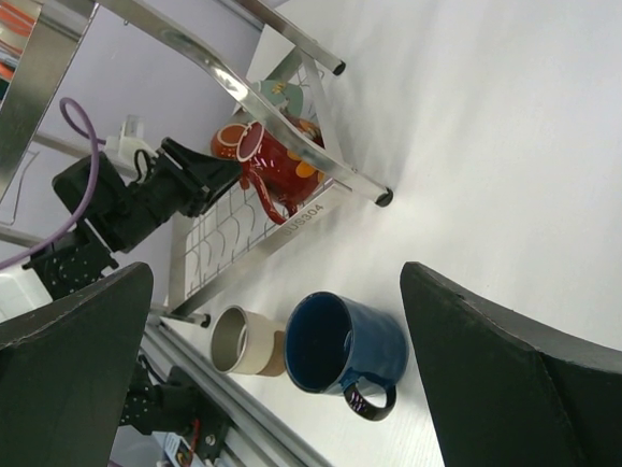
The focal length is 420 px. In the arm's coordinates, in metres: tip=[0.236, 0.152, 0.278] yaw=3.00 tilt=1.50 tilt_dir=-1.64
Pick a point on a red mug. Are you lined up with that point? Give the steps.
Red mug: pixel (279, 175)
Spot straight below the gripper: (561, 381)
Gap right in the picture: about -0.189 m
Gap up in the picture: about 0.246 m
Picture right, in the arm's axes = (cos(yaw), sin(yaw)) = (cos(3.00), sin(3.00)) = (-0.990, 0.141)
Picture up, in the arm's axes = (-sin(yaw), cos(yaw)) = (-0.141, -0.990)
Move = gap right * picture right + gap up * picture up = -0.189 * (-0.990, 0.141) + 0.246 * (-0.141, -0.990) = (0.152, -0.270) m
New position = tip + move = (0.236, 0.152) + (0.152, -0.270) = (0.388, -0.118) m
Length of the move = sqrt(0.152^2 + (-0.270)^2) = 0.310 m
Lined up (within 0.02 m)? 0.310 >= 0.02, so no
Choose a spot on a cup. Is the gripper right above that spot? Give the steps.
Cup: pixel (246, 345)
Spot straight below the gripper: (561, 381)
Gap right in the picture: about -0.271 m
Gap up in the picture: about 0.072 m
Picture right, in the arm's axes = (cos(yaw), sin(yaw)) = (cos(3.00), sin(3.00)) = (-0.990, 0.141)
Picture up, in the arm's axes = (-sin(yaw), cos(yaw)) = (-0.141, -0.990)
Move = gap right * picture right + gap up * picture up = -0.271 * (-0.990, 0.141) + 0.072 * (-0.141, -0.990) = (0.258, -0.109) m
New position = tip + move = (0.236, 0.152) + (0.258, -0.109) = (0.494, 0.043) m
Length of the move = sqrt(0.258^2 + (-0.109)^2) = 0.280 m
Lined up (within 0.02 m)? 0.280 >= 0.02, so no
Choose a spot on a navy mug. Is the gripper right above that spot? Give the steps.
Navy mug: pixel (332, 343)
Spot straight below the gripper: (561, 381)
Gap right in the picture: about -0.193 m
Gap up in the picture: about 0.066 m
Picture right, in the arm's axes = (cos(yaw), sin(yaw)) = (cos(3.00), sin(3.00)) = (-0.990, 0.141)
Picture up, in the arm's axes = (-sin(yaw), cos(yaw)) = (-0.141, -0.990)
Move = gap right * picture right + gap up * picture up = -0.193 * (-0.990, 0.141) + 0.066 * (-0.141, -0.990) = (0.182, -0.093) m
New position = tip + move = (0.236, 0.152) + (0.182, -0.093) = (0.418, 0.059) m
Length of the move = sqrt(0.182^2 + (-0.093)^2) = 0.204 m
Lined up (within 0.02 m)? 0.204 >= 0.02, so no
